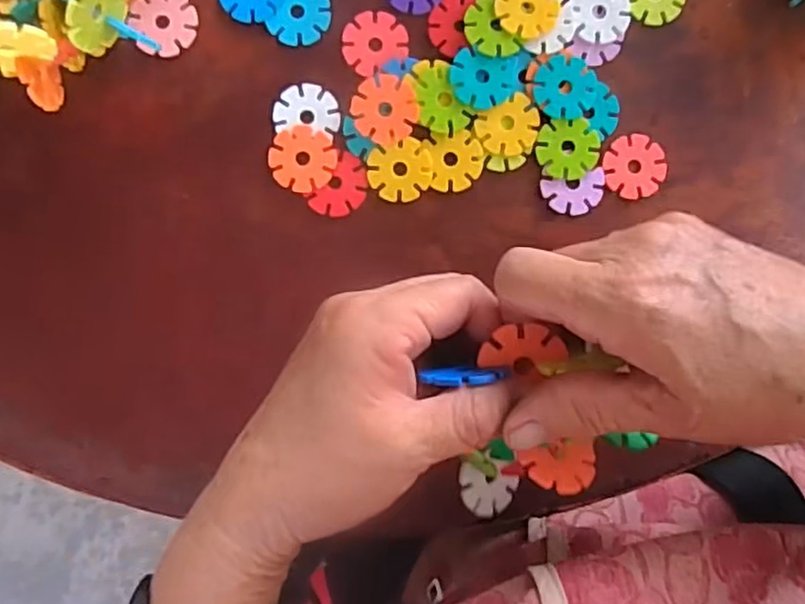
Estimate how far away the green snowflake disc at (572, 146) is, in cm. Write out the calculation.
Endpoints: (534, 148), (600, 148)
Physical size ≈ 3.3 cm
Size in the image = 600 − 534 = 66 px
Focal length ≈ 670 px
Distance = focal length × physical size ÷ size in the image = 670 × 3.3 ÷ 66 = 33.5 cm
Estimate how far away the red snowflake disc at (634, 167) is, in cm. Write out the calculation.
Endpoints: (634, 133), (634, 200)
Physical size ≈ 3.4 cm
Size in the image = 200 − 133 = 67 px
Distance = focal length × physical size ÷ size in the image = 670 × 3.4 ÷ 67 = 34.0 cm
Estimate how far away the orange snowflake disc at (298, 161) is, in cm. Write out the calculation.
Endpoints: (303, 124), (303, 196)
Physical size ≈ 3.5 cm
Size in the image = 196 − 124 = 72 px
Distance = focal length × physical size ÷ size in the image = 670 × 3.5 ÷ 72 = 32.6 cm
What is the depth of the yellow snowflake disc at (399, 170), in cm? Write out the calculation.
Endpoints: (366, 169), (432, 169)
Physical size ≈ 3.2 cm
Size in the image = 432 − 366 = 66 px
Distance = focal length × physical size ÷ size in the image = 670 × 3.2 ÷ 66 = 32.5 cm
